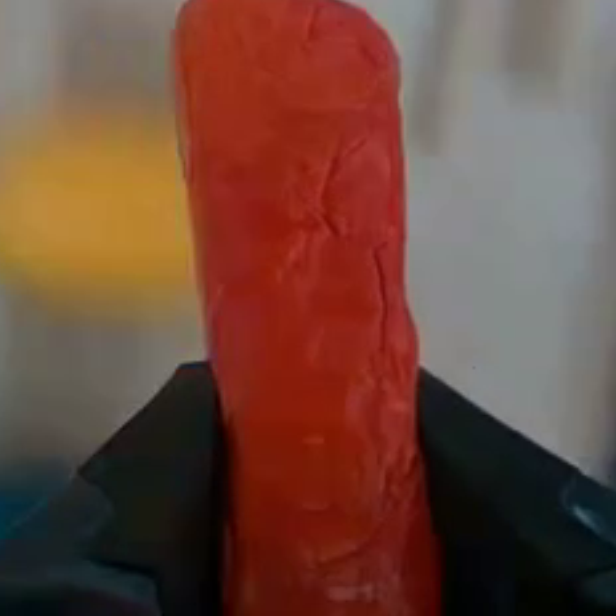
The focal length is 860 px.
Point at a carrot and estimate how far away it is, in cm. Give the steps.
Position in the image: (285, 54)
Edges: (210, 360), (414, 345)
Apparent size = sqrt((414 - 210)**2 + (360 - 345)**2) = 205 px
Real size ~ 2.1 cm
Depth = focal length * real size / apparent size = 860 * 2.1 / 205 = 8.8 cm
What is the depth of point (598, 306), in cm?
32.8
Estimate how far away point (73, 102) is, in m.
0.272
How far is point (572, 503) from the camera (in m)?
0.070
